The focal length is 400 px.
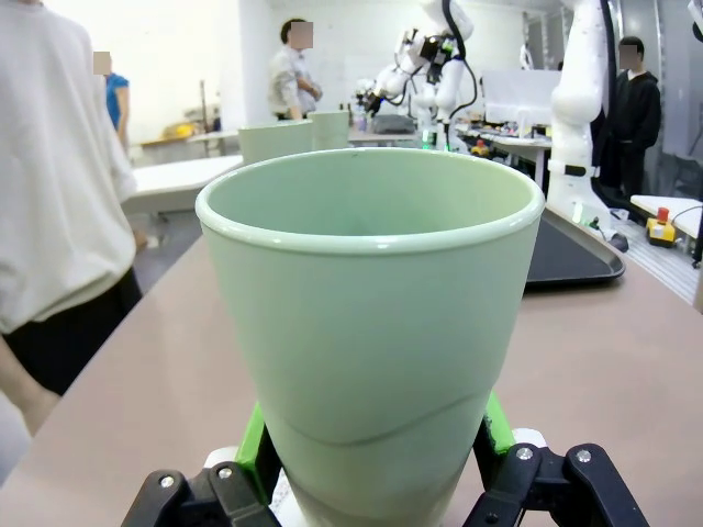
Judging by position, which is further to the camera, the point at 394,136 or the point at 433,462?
the point at 394,136

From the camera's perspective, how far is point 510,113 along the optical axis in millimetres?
2220

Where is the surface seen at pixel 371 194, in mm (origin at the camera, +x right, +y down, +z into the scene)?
(7, -24, 126)

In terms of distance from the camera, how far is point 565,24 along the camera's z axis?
11.580 ft

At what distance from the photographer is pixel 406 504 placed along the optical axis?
100 mm

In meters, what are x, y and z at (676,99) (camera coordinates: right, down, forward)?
(2.856, -1.497, 2.427)

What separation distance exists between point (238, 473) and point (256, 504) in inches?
0.51

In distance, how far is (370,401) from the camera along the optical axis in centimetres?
7.5

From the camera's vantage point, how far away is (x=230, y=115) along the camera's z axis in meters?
3.620

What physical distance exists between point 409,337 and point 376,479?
0.156ft

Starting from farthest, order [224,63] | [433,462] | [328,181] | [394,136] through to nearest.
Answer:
[224,63] > [394,136] > [328,181] > [433,462]

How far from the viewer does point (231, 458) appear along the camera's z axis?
0.101 meters

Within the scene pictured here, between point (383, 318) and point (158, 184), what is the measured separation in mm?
1243

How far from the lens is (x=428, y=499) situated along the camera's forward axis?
0.104 m

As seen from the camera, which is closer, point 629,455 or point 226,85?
point 629,455

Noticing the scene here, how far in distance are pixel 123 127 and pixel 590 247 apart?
3.351 meters

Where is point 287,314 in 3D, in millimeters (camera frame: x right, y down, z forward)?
(-11, 8, 67)

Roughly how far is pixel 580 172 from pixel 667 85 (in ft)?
10.294

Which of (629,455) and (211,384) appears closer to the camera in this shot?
(629,455)

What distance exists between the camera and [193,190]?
107.6 centimetres

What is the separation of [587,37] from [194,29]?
485.1 centimetres

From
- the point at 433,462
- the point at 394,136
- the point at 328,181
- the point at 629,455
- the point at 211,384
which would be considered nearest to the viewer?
the point at 433,462

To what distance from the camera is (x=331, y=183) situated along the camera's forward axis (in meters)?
0.123
